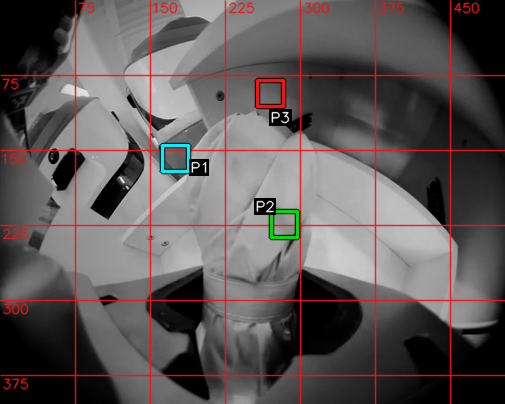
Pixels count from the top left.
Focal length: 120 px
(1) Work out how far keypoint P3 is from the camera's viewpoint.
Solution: Around 163 millimeters.
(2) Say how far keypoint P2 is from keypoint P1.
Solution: Around 269 millimeters.
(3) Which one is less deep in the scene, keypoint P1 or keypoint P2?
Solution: Keypoint P2.
